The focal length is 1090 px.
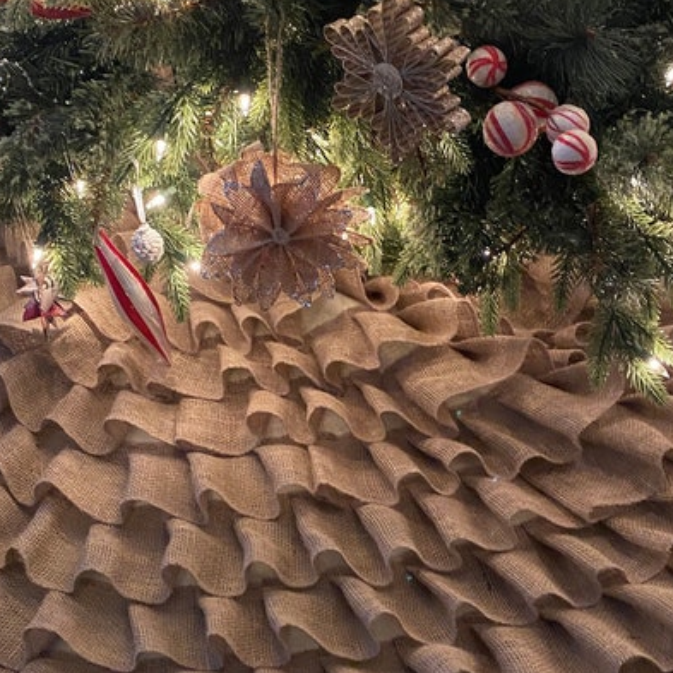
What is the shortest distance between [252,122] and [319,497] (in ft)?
0.98

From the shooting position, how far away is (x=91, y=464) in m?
0.88

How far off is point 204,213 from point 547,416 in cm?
32

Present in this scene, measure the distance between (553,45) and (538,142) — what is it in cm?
10

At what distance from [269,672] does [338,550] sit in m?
0.10

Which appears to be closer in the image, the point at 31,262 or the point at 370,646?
the point at 370,646

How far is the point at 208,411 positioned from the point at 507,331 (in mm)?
278

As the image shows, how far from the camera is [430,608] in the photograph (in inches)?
32.5

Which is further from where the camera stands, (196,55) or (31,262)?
(31,262)

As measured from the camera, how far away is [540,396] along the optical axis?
91 cm

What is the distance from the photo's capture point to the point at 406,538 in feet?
2.71

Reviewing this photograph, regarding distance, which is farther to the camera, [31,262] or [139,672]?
[31,262]

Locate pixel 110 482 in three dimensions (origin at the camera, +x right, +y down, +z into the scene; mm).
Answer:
(-181, 117, 873)

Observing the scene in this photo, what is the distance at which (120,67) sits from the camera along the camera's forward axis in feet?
2.88

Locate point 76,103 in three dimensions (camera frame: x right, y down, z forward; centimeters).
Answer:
(-20, -18, 85)

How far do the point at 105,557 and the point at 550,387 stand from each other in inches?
15.3

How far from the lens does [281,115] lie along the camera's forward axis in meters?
0.84

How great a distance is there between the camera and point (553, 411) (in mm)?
894

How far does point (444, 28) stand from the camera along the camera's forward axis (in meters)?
0.76

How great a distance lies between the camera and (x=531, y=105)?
0.78m

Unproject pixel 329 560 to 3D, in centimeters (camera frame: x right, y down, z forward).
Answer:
(-1, 17, 83)
